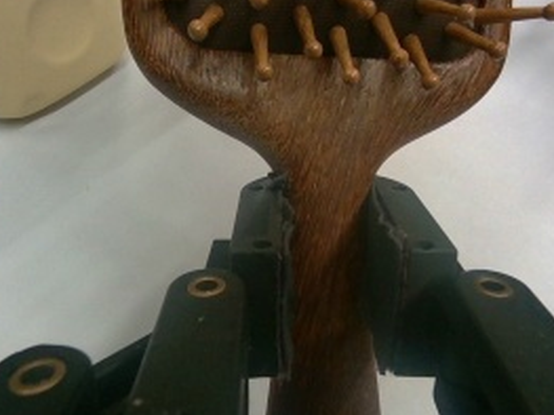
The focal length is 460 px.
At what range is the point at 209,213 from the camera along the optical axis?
0.19 meters

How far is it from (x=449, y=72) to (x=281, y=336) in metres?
0.06

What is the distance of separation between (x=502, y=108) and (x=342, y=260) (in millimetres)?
209

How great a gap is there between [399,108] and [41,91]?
0.558 feet

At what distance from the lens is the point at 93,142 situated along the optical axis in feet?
0.68

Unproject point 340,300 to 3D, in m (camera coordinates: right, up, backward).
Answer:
(0.012, -0.018, -0.090)

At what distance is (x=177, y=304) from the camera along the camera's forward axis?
0.219 feet

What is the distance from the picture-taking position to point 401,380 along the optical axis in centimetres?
16.5

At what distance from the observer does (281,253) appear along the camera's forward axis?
0.241 ft

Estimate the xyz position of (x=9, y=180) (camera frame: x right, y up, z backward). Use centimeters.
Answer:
(-11.3, 1.2, -19.1)

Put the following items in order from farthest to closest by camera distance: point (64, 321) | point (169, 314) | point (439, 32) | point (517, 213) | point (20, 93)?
point (517, 213) → point (20, 93) → point (64, 321) → point (439, 32) → point (169, 314)

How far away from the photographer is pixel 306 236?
90 mm

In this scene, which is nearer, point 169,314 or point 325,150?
point 169,314

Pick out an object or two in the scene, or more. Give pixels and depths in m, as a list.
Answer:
- brown wooden paddle hairbrush (329, 146): 0.090 m

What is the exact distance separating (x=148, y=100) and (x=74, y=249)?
0.09 metres

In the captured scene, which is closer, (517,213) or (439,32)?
(439,32)

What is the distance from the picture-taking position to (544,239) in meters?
0.21

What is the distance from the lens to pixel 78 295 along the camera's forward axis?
16.8 cm
